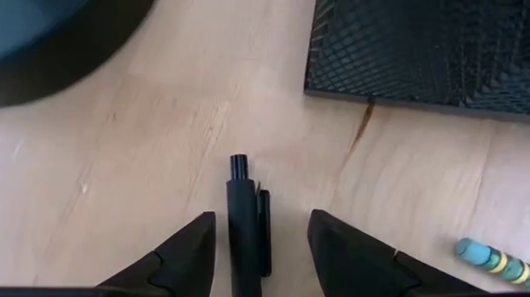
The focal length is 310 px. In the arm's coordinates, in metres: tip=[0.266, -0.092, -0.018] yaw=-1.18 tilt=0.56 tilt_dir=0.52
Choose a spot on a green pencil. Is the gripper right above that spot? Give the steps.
Green pencil: at (494, 264)
Spot straight below the gripper: (256, 227)
Gap right in the image: about 0.072 m
Gap up in the image: about -0.011 m
Image right, in the arm's axes = (cos(yaw), sin(yaw)) = (cos(-1.18), sin(-1.18)) = (0.381, -0.925)
Image up, in the arm's axes = (-sin(yaw), cos(yaw)) = (0.925, 0.381)
Move = gap right * image right + gap up * image up = 0.072 * (0.381, -0.925) + (-0.011) * (0.925, 0.381) = (0.017, -0.071) m
New position = tip + move = (0.266, -0.092) + (0.017, -0.071) = (0.283, -0.163) m
Distance to move = sqrt(0.017^2 + (-0.071)^2) = 0.073 m
Lined up (within 0.02 m)? 0.073 >= 0.02, so no
